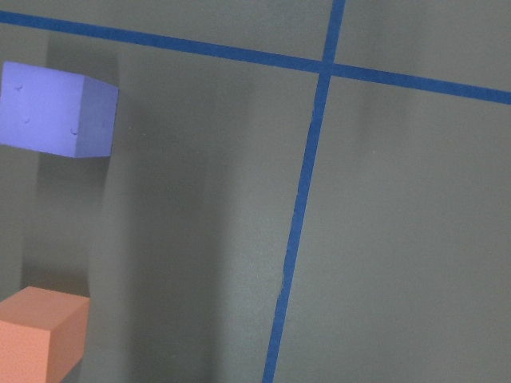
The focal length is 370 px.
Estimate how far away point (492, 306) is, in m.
0.330
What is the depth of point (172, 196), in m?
0.331
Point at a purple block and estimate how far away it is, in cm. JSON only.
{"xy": [56, 112], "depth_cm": 26.6}
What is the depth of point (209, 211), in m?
0.331
